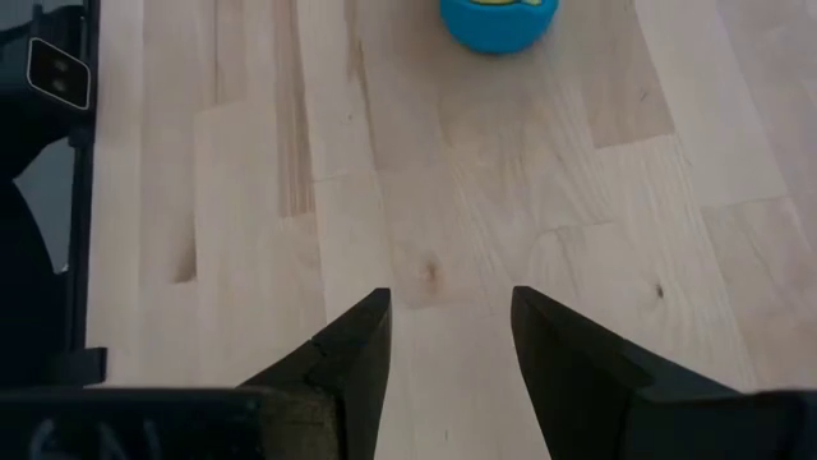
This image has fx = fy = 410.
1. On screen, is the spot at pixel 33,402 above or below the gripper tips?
In the picture, the spot at pixel 33,402 is below the gripper tips.
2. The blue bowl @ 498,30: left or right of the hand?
My answer: right.
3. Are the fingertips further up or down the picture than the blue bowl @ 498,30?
The fingertips are further down in the picture.
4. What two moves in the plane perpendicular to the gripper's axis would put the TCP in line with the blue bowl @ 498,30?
It's 4.2 cm right and 8.3 cm up.
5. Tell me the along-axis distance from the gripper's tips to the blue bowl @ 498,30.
18.0 cm forward.
